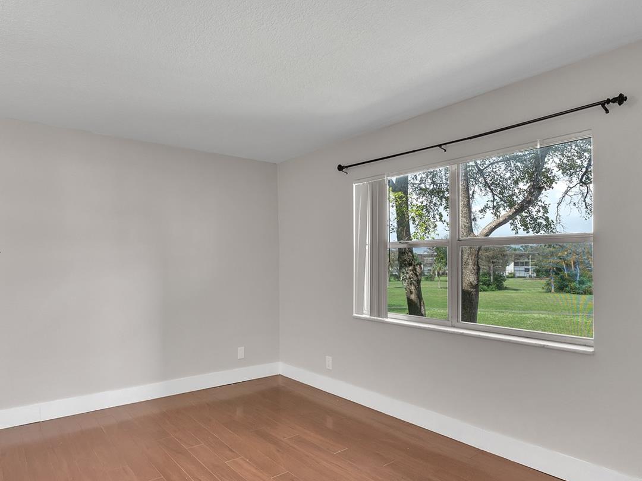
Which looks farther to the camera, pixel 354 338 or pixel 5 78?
pixel 354 338

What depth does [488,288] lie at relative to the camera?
3.18 meters

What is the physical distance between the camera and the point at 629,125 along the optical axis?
2505 mm

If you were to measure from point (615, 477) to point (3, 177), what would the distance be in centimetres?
461

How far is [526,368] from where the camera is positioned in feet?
9.27

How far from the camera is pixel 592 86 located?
104 inches

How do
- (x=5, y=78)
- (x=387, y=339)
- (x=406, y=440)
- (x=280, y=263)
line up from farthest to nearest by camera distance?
(x=280, y=263) → (x=387, y=339) → (x=406, y=440) → (x=5, y=78)

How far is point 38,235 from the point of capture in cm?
338

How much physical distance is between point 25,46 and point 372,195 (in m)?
2.83

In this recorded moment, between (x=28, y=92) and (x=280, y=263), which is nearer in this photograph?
(x=28, y=92)

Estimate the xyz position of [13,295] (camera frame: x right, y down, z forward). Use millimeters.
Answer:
(-2490, 445, 3229)

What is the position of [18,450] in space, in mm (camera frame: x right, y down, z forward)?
(-2122, 1474, 2778)

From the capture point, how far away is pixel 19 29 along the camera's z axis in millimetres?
2026

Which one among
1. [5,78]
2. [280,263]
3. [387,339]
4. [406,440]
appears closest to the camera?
[5,78]

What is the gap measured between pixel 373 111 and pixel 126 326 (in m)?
2.90

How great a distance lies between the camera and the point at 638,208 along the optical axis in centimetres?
246

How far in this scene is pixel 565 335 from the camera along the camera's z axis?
2784 millimetres

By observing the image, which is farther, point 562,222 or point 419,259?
point 419,259

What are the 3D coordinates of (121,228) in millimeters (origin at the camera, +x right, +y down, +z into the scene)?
(-1872, -111, 3838)

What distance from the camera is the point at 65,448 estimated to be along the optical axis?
285 cm

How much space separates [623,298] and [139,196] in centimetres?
379

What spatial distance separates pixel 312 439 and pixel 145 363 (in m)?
1.80

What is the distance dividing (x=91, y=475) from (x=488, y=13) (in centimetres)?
339
